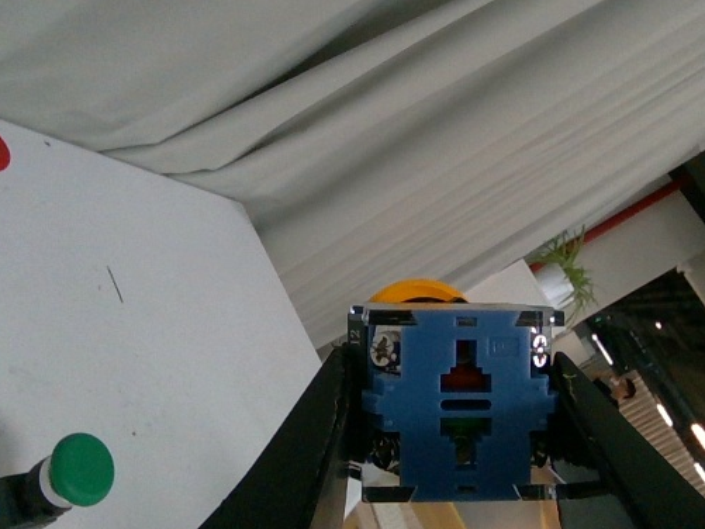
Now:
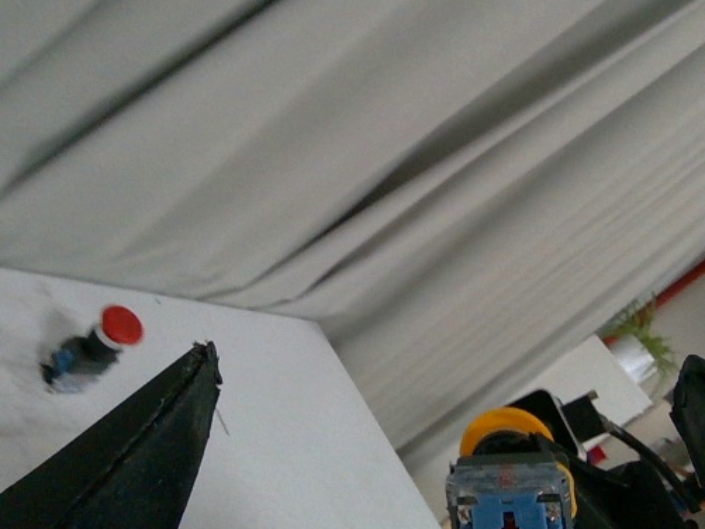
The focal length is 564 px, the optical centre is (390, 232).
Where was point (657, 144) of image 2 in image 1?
[627, 58]
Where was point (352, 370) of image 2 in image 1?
[274, 260]
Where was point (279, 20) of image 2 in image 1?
out of view
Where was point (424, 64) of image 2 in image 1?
out of view
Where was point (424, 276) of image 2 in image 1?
[363, 168]
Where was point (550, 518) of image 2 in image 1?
moved
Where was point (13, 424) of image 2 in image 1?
out of view
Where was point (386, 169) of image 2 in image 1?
[336, 23]
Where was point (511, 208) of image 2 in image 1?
[465, 106]
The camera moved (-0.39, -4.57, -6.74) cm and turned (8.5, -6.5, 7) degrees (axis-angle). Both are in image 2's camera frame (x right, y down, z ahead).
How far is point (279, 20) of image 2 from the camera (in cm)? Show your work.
Same point in image 1: out of view, so can't triangulate
Depth by eye ≈ 38.3 cm
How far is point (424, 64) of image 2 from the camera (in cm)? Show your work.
Same point in image 1: out of view, so can't triangulate
Depth by eye ≈ 51.8 cm
